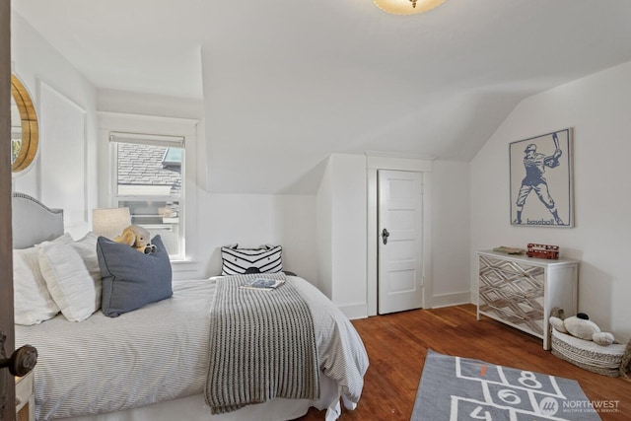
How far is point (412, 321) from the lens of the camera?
3121 millimetres

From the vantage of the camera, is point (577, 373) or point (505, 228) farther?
point (505, 228)

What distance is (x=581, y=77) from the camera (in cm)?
258

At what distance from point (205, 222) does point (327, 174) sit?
154 cm

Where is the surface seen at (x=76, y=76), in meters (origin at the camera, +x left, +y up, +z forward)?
(2.13, 1.19, 2.55)

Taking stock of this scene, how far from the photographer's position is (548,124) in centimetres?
286

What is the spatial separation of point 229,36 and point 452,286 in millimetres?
3615

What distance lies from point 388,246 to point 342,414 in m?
1.97

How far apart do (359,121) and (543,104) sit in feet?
6.19

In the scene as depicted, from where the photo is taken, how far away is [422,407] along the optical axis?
1.77m

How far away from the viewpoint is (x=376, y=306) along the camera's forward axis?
3322 millimetres

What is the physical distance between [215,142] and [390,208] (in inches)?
80.8

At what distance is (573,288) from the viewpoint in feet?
8.55

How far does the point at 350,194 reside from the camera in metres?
3.21

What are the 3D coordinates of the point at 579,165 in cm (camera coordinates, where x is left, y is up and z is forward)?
(-242, 42, 262)

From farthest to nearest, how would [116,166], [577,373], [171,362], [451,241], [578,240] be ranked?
[451,241] → [116,166] → [578,240] → [577,373] → [171,362]

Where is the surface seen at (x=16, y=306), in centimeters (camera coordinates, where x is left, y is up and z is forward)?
(145, -46, 138)

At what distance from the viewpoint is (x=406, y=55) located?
6.96 feet

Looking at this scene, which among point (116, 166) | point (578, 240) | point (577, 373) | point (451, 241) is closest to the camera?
point (577, 373)

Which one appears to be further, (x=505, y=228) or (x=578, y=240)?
(x=505, y=228)

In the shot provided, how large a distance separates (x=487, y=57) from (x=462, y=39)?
0.40 meters

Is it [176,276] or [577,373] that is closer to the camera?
[577,373]

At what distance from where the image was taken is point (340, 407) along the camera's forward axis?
1738 millimetres
